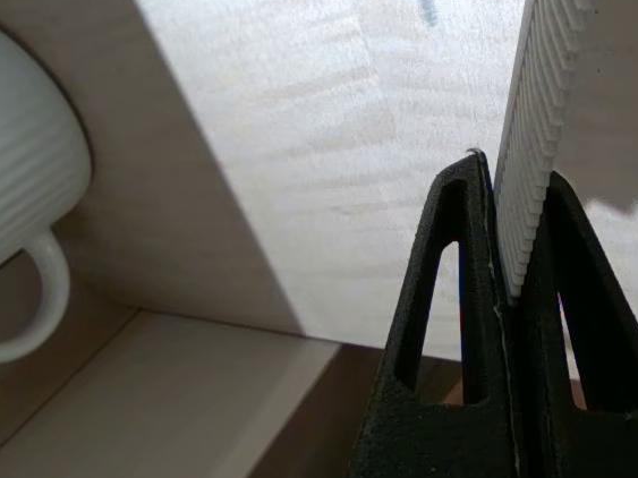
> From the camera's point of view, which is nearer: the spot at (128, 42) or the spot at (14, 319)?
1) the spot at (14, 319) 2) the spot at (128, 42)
2
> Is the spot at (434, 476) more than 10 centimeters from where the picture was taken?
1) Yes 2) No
2
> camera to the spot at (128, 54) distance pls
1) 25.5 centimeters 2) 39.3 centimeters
1
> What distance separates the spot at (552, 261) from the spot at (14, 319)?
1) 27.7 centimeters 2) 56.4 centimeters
1
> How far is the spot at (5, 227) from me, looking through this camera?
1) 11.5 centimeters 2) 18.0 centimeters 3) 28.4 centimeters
3
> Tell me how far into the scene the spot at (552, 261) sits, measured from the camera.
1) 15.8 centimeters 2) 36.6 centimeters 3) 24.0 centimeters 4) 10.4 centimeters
4
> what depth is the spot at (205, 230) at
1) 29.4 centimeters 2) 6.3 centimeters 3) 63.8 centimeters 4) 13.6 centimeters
1
